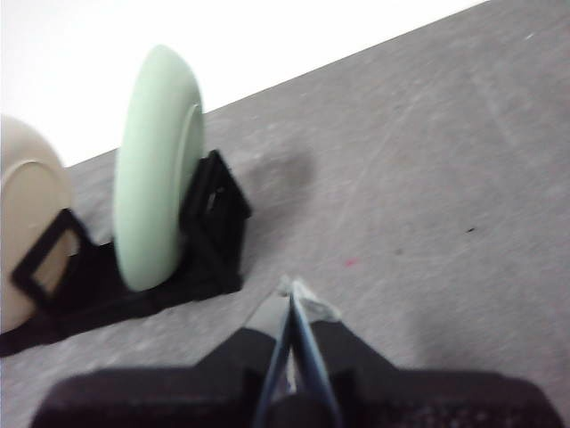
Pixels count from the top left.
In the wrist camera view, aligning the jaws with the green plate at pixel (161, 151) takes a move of 3.2 inches left and 0.7 inches up.
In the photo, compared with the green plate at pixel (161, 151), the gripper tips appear lower.
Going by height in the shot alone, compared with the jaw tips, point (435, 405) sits lower.
